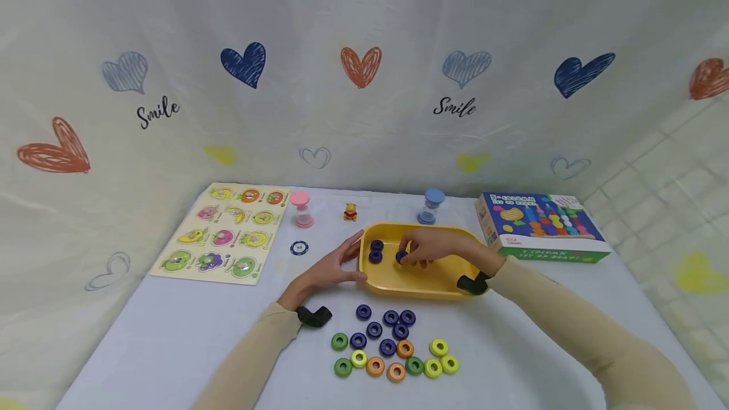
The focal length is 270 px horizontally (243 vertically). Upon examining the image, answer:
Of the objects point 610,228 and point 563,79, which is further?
point 610,228

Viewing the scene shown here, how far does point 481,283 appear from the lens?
1.383 feet

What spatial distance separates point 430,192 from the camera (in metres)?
0.592

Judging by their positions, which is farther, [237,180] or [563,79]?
[237,180]

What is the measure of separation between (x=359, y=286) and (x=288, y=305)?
14.3 centimetres

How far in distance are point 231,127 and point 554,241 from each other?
0.744 meters

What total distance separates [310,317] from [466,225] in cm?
41.8

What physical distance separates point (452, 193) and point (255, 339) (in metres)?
0.583

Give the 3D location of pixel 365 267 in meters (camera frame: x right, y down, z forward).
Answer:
(0.019, 0.145, 0.557)

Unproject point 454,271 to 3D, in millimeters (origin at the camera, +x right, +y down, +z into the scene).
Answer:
(204, 153, 557)

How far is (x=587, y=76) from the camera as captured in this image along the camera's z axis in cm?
48.1

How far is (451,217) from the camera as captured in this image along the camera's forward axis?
654mm

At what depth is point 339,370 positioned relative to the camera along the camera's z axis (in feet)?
1.392

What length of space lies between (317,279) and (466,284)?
25.9cm

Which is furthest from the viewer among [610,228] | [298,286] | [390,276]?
[610,228]

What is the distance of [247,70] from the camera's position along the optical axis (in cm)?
50.8

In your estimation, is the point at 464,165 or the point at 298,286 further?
the point at 464,165

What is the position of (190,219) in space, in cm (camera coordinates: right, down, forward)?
(-40.1, 3.9, 64.7)

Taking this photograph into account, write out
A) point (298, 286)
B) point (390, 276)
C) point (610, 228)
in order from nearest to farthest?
point (298, 286), point (390, 276), point (610, 228)

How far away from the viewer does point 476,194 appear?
72.9cm

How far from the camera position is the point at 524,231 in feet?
1.865

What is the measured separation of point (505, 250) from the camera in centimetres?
55.8

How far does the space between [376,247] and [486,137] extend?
1.212 feet
